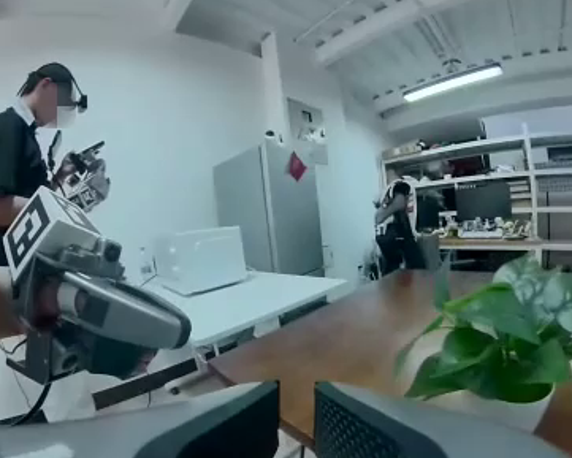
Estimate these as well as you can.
how far pixel (408, 132) from the wooden table at (379, 322) -> 421.0 cm
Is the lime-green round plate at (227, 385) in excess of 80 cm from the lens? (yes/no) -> I'd need a view that shows the lime-green round plate, and this one doesn't.
